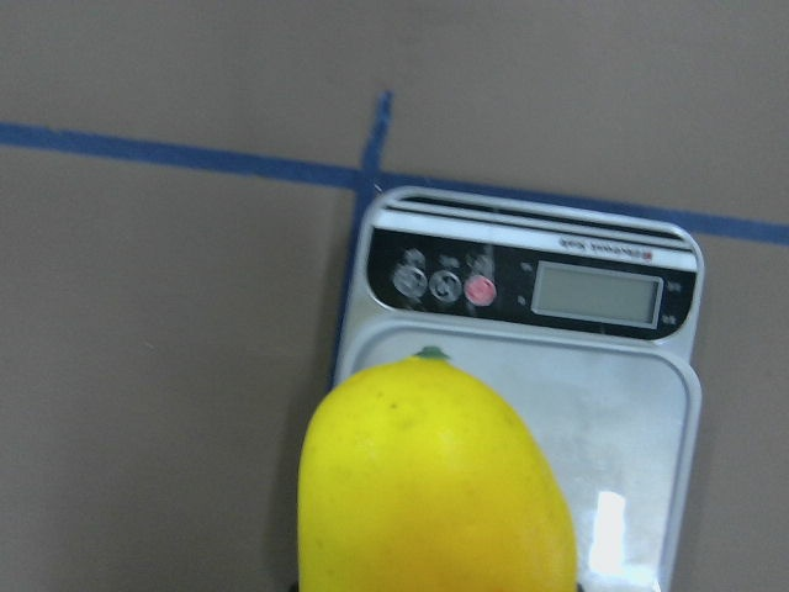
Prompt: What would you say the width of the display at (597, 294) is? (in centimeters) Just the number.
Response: 2.2

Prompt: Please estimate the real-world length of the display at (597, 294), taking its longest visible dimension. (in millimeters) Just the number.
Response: 54

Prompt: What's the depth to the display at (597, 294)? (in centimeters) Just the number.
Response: 23.6

